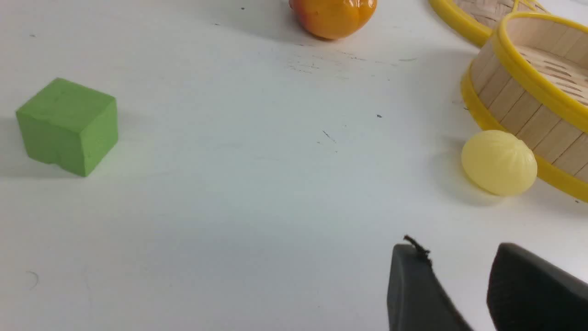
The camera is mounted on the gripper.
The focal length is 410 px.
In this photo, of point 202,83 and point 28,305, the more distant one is point 202,83.
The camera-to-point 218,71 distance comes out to 0.333 m.
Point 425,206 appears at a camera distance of 0.291 m.
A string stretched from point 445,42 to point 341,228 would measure 0.337 m.
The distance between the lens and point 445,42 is 0.493 m.
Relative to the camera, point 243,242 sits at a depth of 0.231 m.
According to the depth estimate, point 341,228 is 0.256 m from the camera.
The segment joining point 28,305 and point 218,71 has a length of 0.212 m.
